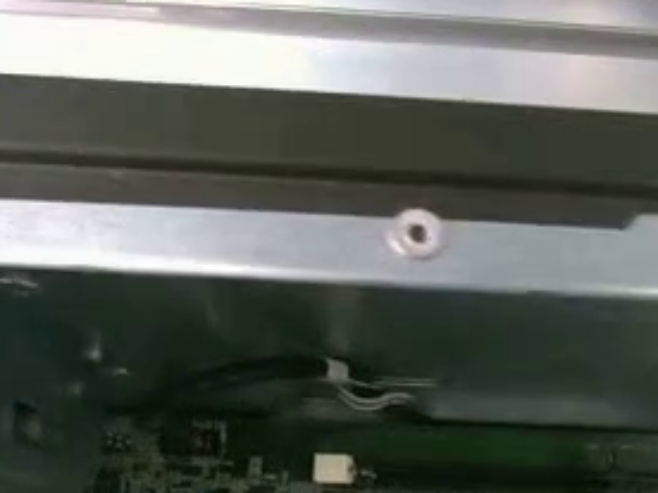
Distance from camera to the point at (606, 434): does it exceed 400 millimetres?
Nope.

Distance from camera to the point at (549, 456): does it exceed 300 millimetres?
Nope.

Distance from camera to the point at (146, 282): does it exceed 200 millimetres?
Nope.

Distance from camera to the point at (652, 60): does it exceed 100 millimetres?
Yep.

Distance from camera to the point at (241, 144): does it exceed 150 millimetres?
Nope.

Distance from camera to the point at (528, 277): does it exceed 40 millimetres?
Yep.

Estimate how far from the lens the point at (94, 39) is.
281 millimetres.

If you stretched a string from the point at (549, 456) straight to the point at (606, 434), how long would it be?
15 millimetres.

